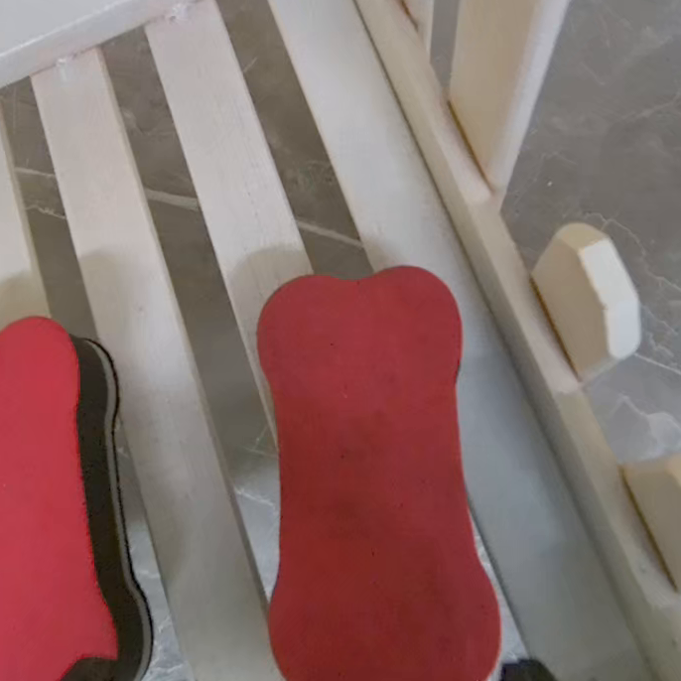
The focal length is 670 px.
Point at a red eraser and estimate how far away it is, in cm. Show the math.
Location: (384, 613)
Edges: (280, 497), (463, 478)
Apparent size = sqrt((463 - 280)^2 + (497 - 478)^2) = 184 px
Actual size: about 3.2 cm
Distance from the camera = focal length * actual size / apparent size = 670 * 3.2 / 184 = 11.7 cm
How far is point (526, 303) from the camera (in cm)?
12.7
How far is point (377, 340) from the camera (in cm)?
12.7
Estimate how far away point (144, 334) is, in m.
0.154
